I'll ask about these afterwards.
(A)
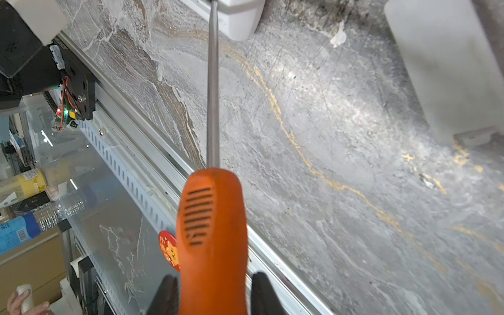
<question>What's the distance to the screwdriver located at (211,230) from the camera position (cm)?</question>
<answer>7.9 centimeters from the camera.</answer>
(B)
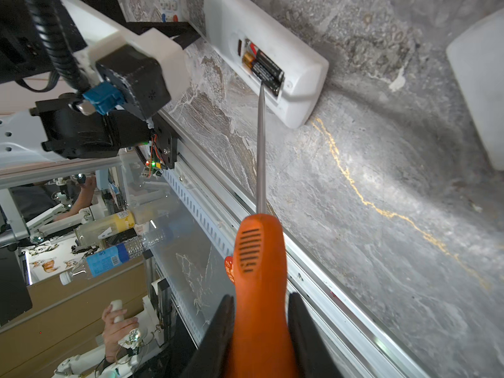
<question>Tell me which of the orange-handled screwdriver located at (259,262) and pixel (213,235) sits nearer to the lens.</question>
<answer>The orange-handled screwdriver located at (259,262) is closer to the camera.</answer>
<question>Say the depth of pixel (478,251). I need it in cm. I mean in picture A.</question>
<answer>Estimated at 14.3 centimeters.</answer>
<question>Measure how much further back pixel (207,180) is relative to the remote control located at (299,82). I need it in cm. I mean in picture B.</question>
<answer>It's 17.7 centimeters farther away.</answer>
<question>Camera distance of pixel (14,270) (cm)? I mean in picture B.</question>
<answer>It's roughly 70.9 centimeters from the lens.</answer>
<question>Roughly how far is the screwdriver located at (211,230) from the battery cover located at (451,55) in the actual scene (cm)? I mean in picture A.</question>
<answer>Estimated: 10.5 centimeters.</answer>
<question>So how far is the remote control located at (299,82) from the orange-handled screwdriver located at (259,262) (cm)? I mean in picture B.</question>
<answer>approx 11.2 centimeters</answer>
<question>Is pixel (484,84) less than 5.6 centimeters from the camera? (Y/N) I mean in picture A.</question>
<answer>N</answer>
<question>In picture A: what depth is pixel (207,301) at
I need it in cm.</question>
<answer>Roughly 7.1 centimeters.</answer>
